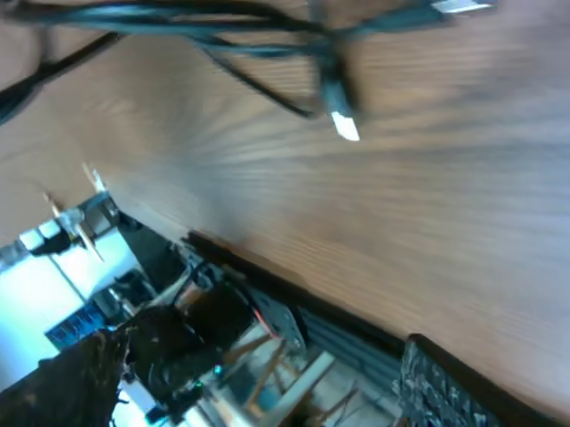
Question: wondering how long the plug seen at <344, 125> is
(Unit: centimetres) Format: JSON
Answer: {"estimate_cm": 4.4}

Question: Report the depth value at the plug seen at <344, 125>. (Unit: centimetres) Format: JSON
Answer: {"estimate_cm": 21.8}

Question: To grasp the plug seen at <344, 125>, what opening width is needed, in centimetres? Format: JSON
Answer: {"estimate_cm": 1.5}

